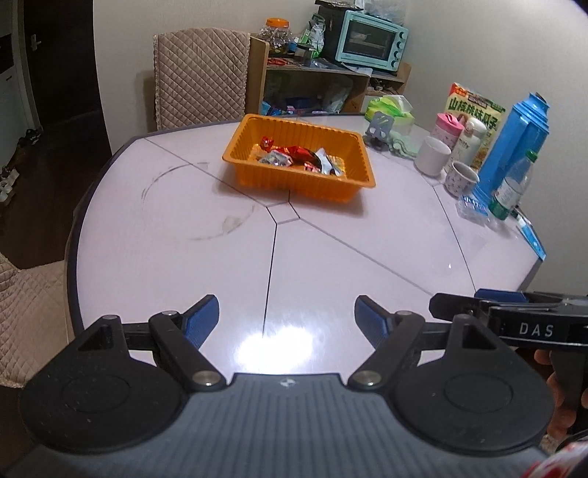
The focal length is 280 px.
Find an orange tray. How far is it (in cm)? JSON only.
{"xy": [254, 180], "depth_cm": 50.7}
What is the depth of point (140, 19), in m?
0.862
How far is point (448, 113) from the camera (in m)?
0.711
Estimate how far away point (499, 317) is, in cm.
11.5
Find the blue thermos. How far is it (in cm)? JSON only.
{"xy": [515, 147], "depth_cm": 47.5}
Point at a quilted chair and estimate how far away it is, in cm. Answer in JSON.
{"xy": [200, 77], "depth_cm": 105.4}
